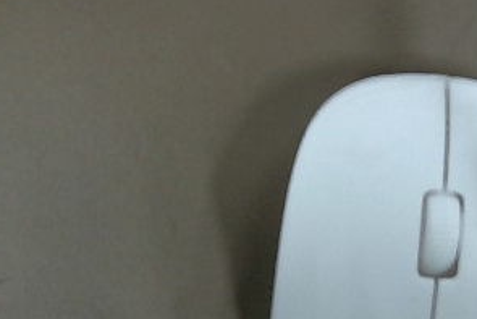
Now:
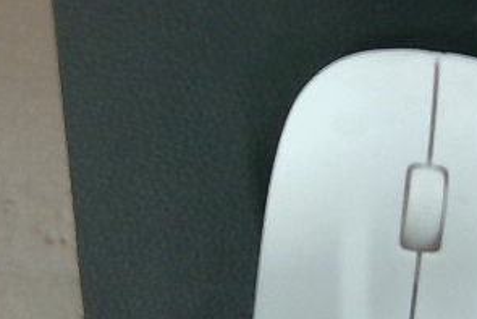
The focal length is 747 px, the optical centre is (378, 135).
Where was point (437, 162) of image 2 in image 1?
moved
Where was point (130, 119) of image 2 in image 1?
out of view
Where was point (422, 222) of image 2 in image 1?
moved
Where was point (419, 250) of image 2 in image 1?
moved
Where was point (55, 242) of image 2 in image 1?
out of view
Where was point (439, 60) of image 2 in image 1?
moved
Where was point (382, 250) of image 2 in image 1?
moved
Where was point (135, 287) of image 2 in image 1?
out of view
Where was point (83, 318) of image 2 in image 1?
out of view
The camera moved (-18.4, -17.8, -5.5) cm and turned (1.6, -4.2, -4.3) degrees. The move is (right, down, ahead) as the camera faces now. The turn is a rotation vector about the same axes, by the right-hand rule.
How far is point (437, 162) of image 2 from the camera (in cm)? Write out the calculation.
Same point in image 1: it moved, so can't triangulate
Depth by eye ~ 13.8 cm
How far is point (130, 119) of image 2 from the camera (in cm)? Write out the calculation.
Same point in image 1: out of view, so can't triangulate
Depth by eye ~ 15.4 cm
